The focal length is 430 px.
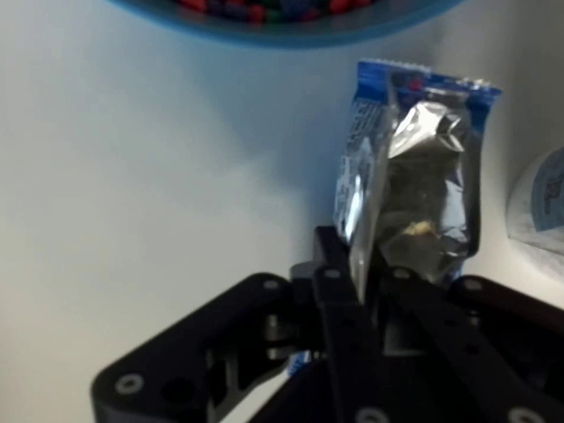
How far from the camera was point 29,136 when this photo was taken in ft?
0.52

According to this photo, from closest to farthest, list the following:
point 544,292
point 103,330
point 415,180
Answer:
point 415,180
point 103,330
point 544,292

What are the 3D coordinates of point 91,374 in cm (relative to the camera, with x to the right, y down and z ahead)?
(-7.6, 6.5, 16.8)

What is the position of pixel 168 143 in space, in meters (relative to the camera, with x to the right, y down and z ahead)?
(-0.044, -0.026, 0.164)

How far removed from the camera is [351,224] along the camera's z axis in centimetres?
14.5

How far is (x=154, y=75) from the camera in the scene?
0.530 feet

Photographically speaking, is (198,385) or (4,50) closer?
(198,385)

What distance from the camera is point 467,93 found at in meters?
0.14

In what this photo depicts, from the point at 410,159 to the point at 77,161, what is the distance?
0.12 metres

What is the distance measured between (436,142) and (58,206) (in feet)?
0.45

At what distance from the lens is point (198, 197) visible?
0.17 m

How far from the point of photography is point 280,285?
120 mm

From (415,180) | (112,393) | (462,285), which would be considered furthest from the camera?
(415,180)

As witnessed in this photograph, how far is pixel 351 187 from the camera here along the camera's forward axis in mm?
147

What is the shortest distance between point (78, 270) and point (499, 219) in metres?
0.17

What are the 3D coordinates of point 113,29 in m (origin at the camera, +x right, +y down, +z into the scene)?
(-0.063, -0.068, 0.158)

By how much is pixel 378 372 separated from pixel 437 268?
7.8 cm

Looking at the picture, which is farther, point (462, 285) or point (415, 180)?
point (415, 180)

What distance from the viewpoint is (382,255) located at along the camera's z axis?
0.14 m

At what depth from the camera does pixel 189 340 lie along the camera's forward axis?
0.315ft

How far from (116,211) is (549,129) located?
0.18 metres

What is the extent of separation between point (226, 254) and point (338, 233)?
46 mm
